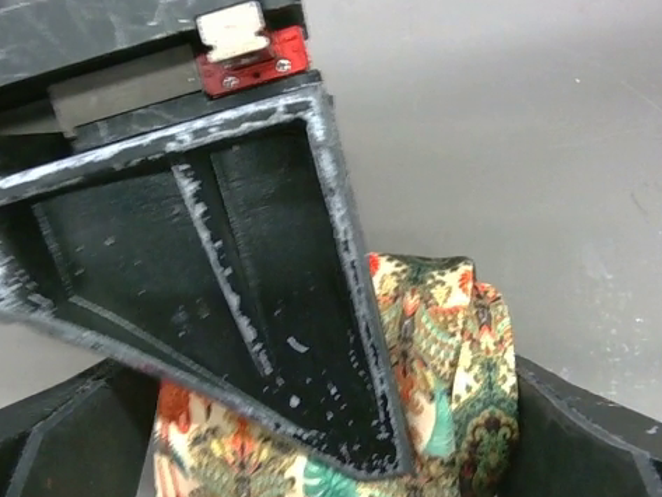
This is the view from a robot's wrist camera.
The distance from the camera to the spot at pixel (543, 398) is 96 millimetres.
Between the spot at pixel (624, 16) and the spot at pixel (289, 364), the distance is 182 millimetres.
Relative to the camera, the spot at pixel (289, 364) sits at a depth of 101 millimetres.
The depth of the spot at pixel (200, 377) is 97 millimetres.
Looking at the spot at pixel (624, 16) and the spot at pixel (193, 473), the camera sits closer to the spot at pixel (193, 473).
